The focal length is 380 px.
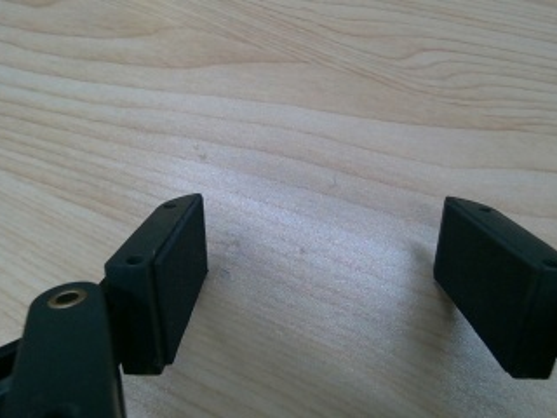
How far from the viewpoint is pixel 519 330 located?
6.7 centimetres

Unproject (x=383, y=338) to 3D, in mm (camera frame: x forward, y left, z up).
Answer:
(100, -28, -35)

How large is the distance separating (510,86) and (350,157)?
0.071 metres

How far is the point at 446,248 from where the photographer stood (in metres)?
0.090

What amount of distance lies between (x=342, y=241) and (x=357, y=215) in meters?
0.010

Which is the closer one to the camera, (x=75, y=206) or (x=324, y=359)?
(x=324, y=359)

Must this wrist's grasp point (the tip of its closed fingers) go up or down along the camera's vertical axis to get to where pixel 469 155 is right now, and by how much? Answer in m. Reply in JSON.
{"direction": "up", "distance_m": 0.027}

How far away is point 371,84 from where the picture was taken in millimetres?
140

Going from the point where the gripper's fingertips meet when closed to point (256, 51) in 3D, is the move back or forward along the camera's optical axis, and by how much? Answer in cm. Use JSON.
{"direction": "forward", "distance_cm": 3.8}

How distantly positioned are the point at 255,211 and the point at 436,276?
0.057 meters

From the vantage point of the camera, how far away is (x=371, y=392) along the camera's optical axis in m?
0.095

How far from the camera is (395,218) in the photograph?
0.115 metres

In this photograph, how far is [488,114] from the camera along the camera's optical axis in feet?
0.436

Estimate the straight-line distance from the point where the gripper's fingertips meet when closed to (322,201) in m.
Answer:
0.013

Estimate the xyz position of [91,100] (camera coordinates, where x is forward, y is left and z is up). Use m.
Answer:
(0.141, 0.069, 0.040)

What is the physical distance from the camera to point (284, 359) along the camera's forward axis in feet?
0.324

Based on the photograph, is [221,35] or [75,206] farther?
[221,35]

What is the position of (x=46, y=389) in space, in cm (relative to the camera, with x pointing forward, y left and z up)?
(4.7, 2.9, -2.2)

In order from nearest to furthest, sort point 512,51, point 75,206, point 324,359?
1. point 324,359
2. point 75,206
3. point 512,51

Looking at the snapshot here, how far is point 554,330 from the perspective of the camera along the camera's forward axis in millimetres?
66

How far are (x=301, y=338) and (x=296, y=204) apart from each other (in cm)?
4.0

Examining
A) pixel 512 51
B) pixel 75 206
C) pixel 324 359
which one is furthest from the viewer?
pixel 512 51

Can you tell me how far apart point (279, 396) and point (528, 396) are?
0.208ft

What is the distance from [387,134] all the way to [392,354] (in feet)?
0.235

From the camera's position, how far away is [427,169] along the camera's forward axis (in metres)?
0.123

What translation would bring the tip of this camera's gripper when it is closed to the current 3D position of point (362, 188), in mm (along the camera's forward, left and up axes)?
(8, -15, 15)

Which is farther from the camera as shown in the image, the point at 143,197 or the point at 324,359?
the point at 143,197
